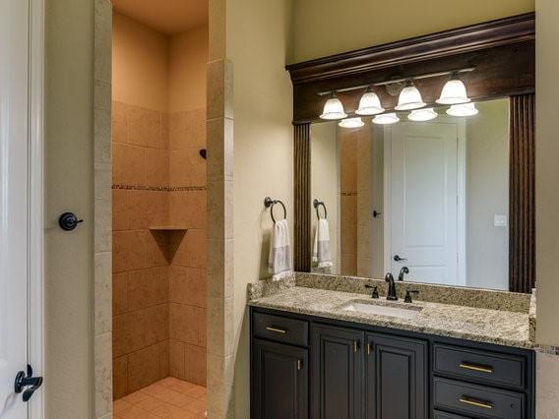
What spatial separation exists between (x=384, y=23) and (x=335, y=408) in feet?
7.61

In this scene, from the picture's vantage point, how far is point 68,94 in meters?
1.42

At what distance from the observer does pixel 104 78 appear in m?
1.54

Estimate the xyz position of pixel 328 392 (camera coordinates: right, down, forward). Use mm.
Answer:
(262, 989, 2109)

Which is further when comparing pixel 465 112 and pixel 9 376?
pixel 465 112

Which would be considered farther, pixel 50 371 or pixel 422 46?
pixel 422 46

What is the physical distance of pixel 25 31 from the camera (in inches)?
46.7

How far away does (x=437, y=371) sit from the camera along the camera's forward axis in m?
1.82

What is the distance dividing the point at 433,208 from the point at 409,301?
60 centimetres

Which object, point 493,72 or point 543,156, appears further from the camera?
point 493,72

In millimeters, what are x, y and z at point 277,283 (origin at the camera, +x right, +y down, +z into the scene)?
(-16, 489, 2576)

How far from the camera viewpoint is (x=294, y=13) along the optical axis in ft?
9.35

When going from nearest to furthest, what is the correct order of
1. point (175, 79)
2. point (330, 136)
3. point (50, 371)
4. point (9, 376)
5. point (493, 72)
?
1. point (9, 376)
2. point (50, 371)
3. point (493, 72)
4. point (330, 136)
5. point (175, 79)

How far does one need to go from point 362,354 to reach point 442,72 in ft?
5.45

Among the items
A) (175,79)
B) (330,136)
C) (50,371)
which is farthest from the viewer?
(175,79)

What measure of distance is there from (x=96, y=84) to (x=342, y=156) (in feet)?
5.56

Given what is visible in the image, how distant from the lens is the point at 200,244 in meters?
3.16

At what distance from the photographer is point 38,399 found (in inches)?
49.2

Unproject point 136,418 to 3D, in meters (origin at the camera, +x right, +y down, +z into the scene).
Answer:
(-0.99, 1.45, 2.73)

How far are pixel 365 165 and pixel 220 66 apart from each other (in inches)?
45.4

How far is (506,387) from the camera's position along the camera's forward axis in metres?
1.67

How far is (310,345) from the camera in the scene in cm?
217

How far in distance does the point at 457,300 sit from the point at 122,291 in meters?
2.34
